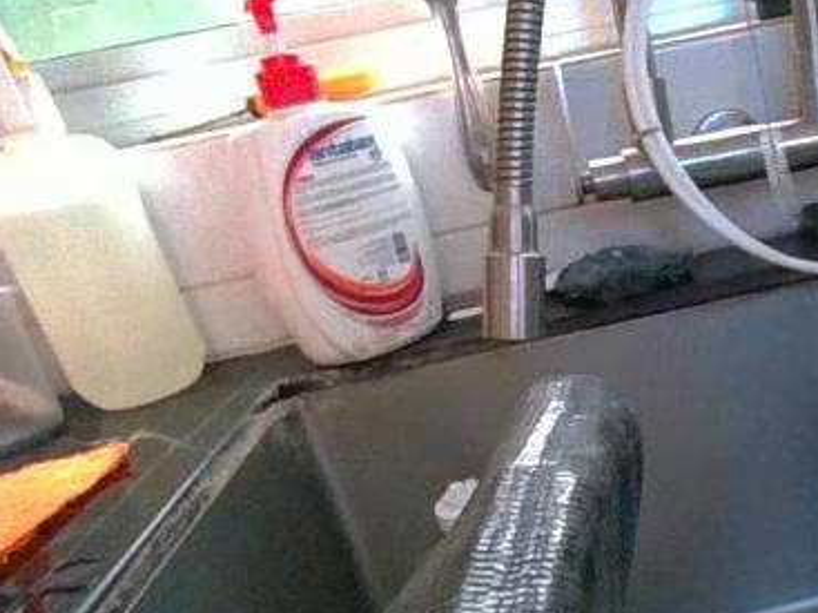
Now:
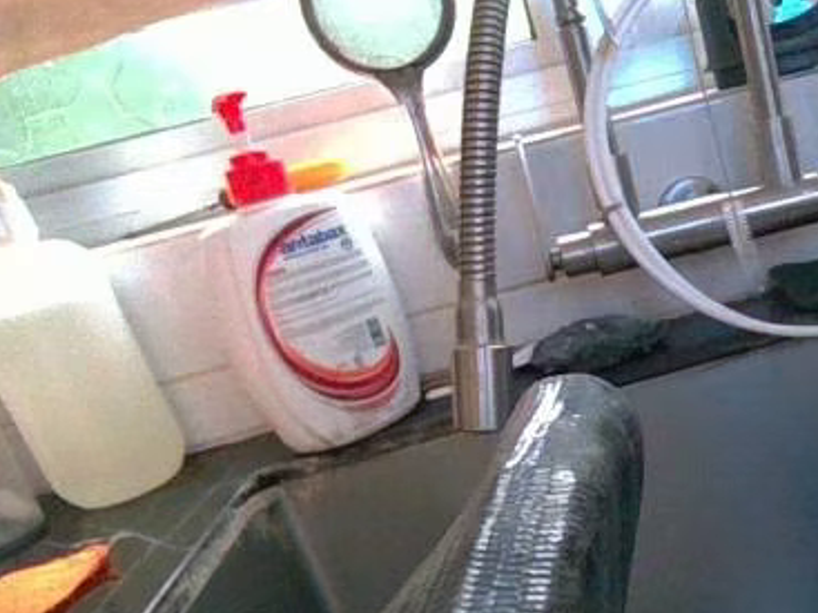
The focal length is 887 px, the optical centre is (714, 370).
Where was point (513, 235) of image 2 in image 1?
[546, 157]
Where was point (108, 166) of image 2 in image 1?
[138, 65]
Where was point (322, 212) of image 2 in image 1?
[352, 121]
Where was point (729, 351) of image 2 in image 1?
[757, 286]
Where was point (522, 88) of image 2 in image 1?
[560, 8]
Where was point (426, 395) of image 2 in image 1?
[448, 316]
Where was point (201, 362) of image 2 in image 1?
[225, 269]
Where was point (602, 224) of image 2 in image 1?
[636, 149]
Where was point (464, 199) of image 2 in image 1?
[504, 102]
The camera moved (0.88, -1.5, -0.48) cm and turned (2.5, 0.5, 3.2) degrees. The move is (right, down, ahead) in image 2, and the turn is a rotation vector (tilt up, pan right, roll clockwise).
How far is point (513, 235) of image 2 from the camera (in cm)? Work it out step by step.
Same point in image 1: (546, 157)
Lens distortion: small
Without the rotation = (546, 157) rotated by (-2.5, -0.5, -3.2) degrees = (529, 207)
Parallax in y = 207 − 235 = -28 px
Pixels from centre = 207 − 370 = -163 px
Depth = (focal length × move down − pixels from centre × move ahead) / parallax = (887 × (-1.5) − (-163) × (-0.48)) / (-28) = (-1330.5 − 78.24) / (-28) = -1408.74 / (-28) = 50.3 cm
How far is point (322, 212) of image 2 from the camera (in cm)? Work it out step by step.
Same point in image 1: (352, 121)
Lens distortion: small
Without the rotation = (352, 121) rotated by (-2.5, -0.5, -3.2) degrees = (335, 182)
Parallax in y = 182 − 212 = -30 px
Pixels from centre = 182 − 370 = -188 px
Depth = (focal length × move down − pixels from centre × move ahead) / parallax = (887 × (-1.5) − (-188) × (-0.48)) / (-30) = (-1330.5 − 90.24) / (-30) = -1420.74 / (-30) = 47.4 cm
